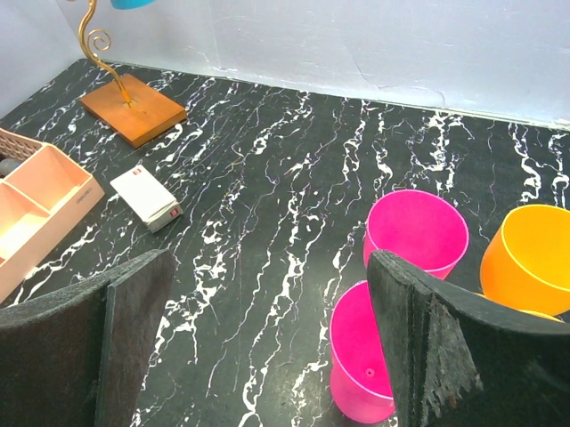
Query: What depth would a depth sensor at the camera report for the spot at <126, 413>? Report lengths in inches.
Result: 4.3
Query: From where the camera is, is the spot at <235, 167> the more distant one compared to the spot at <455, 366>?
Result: Yes
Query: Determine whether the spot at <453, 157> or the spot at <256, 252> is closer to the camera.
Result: spot at <256, 252>
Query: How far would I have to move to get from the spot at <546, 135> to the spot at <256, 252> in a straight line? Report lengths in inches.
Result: 20.5
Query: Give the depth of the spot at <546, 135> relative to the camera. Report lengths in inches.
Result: 22.9
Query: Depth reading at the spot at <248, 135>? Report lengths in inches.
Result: 25.0
